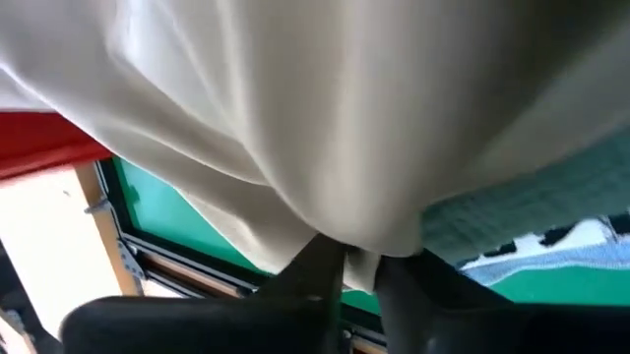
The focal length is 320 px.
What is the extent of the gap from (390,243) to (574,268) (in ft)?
0.615

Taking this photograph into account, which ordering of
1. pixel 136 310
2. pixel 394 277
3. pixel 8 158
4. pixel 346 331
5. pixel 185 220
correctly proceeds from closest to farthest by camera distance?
pixel 136 310
pixel 394 277
pixel 8 158
pixel 346 331
pixel 185 220

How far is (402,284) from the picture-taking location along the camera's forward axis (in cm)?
6.9

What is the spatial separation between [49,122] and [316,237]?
0.743ft

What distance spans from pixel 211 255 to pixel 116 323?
40.3 cm

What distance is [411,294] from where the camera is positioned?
6.3 centimetres

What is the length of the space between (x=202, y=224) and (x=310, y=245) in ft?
1.151

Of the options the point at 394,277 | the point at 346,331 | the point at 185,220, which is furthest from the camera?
the point at 185,220

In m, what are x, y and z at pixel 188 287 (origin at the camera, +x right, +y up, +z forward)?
(-0.181, -0.151, 0.444)

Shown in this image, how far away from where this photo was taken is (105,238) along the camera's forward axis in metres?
0.506

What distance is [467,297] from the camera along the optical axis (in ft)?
0.191

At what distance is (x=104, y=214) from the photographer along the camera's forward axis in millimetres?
499

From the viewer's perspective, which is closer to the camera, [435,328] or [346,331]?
[435,328]

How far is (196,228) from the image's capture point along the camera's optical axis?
0.411 meters

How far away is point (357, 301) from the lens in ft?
1.000

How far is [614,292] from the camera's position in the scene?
7.59 inches

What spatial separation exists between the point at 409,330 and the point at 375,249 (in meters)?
0.024

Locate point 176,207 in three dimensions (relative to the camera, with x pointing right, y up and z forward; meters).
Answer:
(-0.185, -0.037, 0.417)

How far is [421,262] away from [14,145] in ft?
0.811

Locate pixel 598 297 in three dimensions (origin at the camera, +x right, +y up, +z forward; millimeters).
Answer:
(176, -74, 198)

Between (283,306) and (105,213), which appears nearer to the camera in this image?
(283,306)

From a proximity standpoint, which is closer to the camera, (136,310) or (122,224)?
(136,310)

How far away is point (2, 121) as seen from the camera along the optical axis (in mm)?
192
